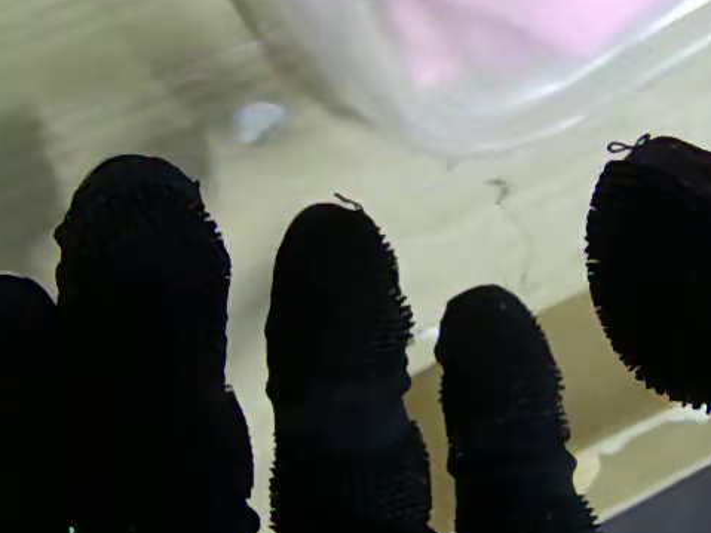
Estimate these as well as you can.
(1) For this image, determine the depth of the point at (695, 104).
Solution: 7.0 in
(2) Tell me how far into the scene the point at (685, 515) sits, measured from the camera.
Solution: 20.1 in
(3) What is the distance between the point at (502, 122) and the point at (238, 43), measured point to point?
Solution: 2.4 in
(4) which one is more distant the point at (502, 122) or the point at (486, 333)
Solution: The point at (502, 122)
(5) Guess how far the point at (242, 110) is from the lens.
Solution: 4.9 in
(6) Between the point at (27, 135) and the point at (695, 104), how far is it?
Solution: 5.5 in
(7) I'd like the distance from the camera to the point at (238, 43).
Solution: 4.5 in
